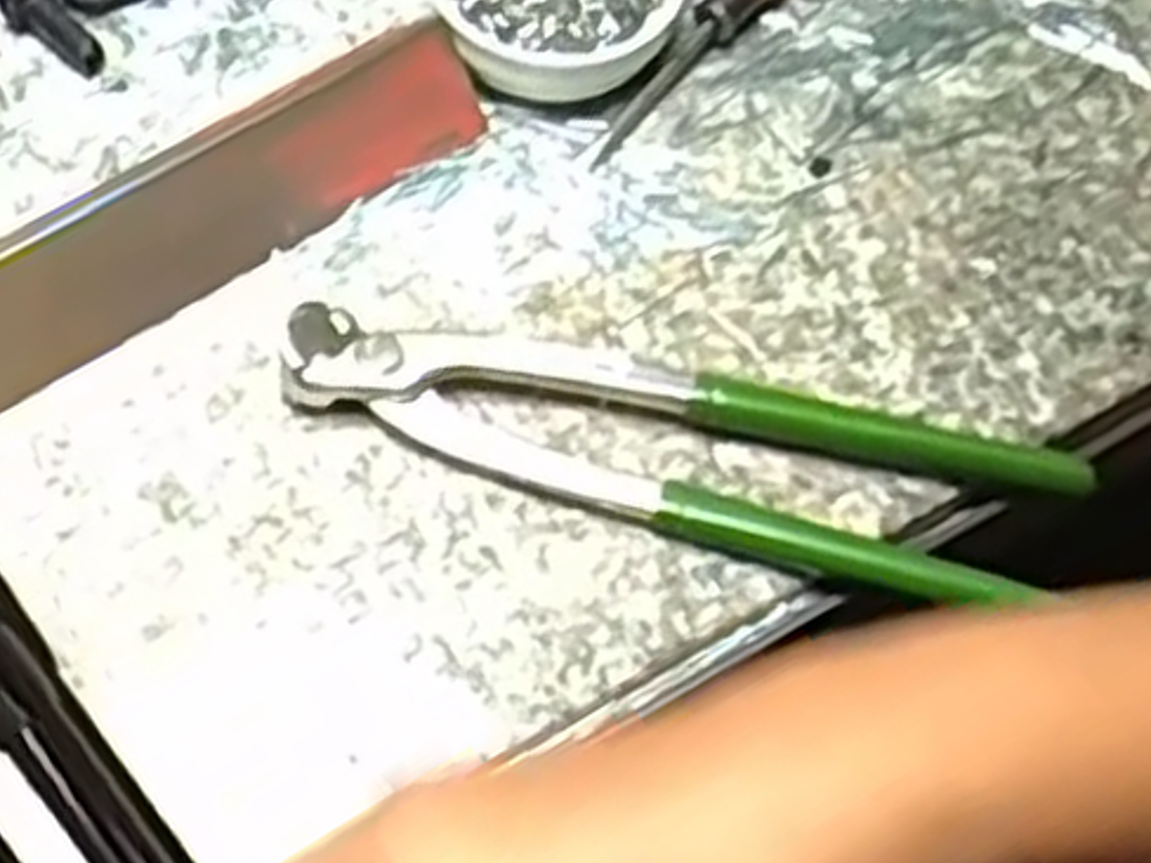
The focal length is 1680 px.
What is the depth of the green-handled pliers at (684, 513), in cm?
42.0
